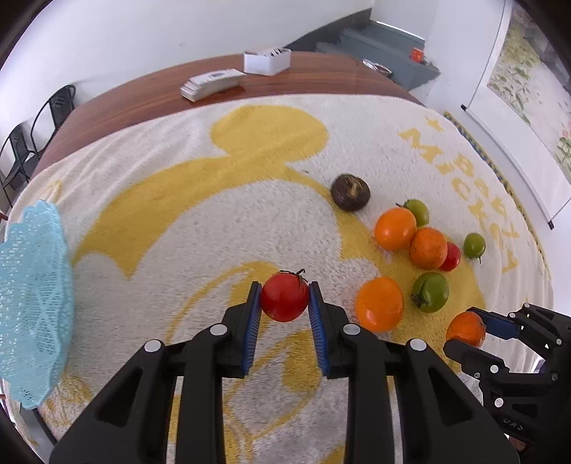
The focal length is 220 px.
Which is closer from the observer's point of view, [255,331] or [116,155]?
[255,331]

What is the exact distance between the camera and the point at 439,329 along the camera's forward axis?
0.147m

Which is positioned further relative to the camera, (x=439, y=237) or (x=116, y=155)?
(x=116, y=155)

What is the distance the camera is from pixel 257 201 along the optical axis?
0.663 feet

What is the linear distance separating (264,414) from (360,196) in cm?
19.5

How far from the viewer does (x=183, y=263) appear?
6.55 inches

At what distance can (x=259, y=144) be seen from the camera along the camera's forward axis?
9.65 inches

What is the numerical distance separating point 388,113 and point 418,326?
35.6cm

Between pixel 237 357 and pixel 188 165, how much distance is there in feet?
0.706

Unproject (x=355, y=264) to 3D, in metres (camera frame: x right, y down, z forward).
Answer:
(0.060, 0.025, 0.177)

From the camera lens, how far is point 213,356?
0.065 m

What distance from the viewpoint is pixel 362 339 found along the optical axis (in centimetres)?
7.1

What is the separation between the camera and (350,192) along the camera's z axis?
0.623 feet

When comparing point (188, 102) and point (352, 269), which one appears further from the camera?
point (188, 102)

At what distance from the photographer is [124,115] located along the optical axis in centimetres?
29.9

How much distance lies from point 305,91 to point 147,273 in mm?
385

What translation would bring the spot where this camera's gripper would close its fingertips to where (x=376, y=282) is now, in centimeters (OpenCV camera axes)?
(6.6, -0.1, 1.3)

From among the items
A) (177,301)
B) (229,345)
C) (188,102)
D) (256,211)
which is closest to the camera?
(229,345)

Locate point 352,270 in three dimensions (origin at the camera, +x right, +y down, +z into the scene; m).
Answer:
(0.057, 0.030, 0.174)

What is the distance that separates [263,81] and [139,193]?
0.333 metres

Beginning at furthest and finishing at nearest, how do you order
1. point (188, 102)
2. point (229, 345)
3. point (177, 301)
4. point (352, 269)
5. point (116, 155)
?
point (188, 102) > point (116, 155) > point (352, 269) > point (177, 301) > point (229, 345)

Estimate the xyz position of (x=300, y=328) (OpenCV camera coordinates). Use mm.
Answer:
(13, 67, 148)

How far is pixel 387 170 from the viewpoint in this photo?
24.2cm

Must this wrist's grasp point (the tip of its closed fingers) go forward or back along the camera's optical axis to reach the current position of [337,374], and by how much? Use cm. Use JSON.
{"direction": "back", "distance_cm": 6.5}

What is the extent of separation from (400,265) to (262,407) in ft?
0.537

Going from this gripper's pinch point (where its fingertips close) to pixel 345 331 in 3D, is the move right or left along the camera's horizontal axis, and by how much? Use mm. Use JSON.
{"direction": "right", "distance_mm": 24}

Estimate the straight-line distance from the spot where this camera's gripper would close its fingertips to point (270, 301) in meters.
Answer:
0.021
